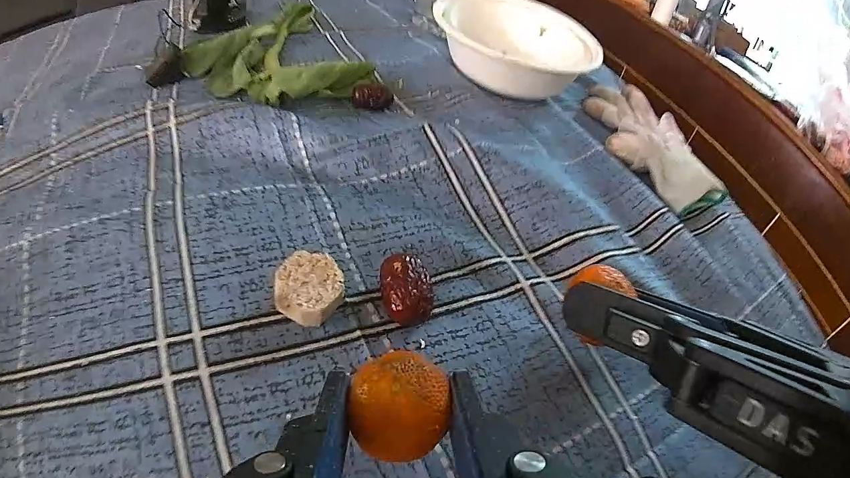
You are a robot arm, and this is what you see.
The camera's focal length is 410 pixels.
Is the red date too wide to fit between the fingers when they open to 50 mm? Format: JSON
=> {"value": false}
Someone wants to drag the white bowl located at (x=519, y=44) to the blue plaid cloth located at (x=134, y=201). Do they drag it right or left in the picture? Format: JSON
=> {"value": "left"}
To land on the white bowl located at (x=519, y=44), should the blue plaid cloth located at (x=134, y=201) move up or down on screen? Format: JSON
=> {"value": "up"}
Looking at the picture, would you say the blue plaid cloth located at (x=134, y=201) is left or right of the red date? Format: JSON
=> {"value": "left"}
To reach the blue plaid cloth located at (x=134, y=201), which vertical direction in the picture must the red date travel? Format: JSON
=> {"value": "up"}
